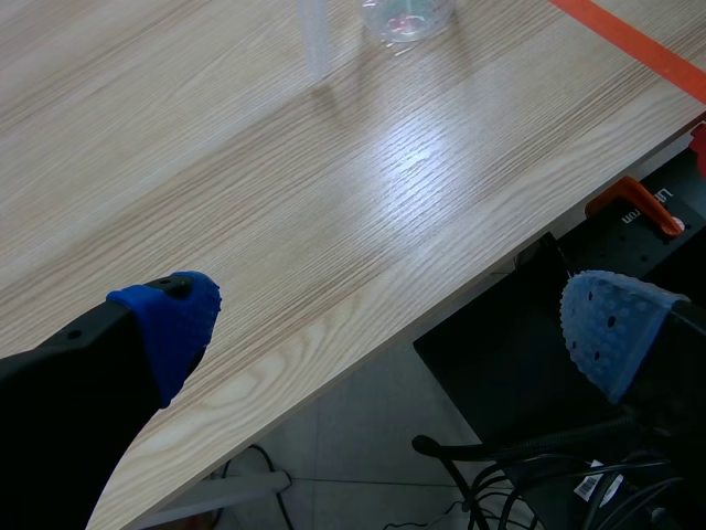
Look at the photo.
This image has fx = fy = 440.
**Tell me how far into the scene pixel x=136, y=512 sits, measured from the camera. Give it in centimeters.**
Pixel x=136, y=512 lies at roughly 24.6 cm from the camera.

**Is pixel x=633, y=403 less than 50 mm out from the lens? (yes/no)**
No.

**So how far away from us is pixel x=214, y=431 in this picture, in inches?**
From the viewpoint of this photo, pixel x=214, y=431 is 10.1 in away.

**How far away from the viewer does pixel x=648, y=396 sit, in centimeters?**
The distance between the lens and pixel x=648, y=396 is 8.3 cm.

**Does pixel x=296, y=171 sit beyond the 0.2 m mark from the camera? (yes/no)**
Yes.

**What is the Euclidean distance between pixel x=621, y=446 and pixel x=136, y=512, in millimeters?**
Measured point to point, pixel x=621, y=446 and pixel x=136, y=512 are 391 mm apart.

